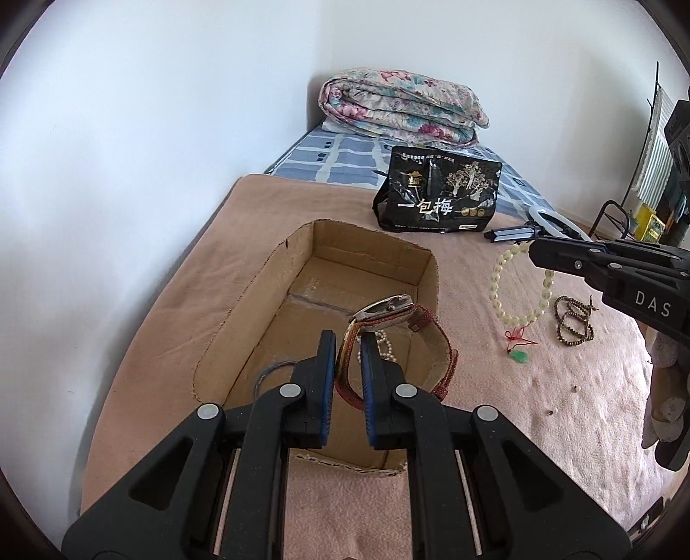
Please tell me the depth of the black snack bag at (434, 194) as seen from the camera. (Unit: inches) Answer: 16.9 inches
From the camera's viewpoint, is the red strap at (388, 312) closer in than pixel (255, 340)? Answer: yes
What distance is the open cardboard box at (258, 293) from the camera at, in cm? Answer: 25.7 centimetres
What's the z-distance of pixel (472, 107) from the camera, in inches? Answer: 33.7 inches
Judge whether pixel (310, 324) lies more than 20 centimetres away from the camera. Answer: yes
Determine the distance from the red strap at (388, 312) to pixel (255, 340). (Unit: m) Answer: 0.183 metres
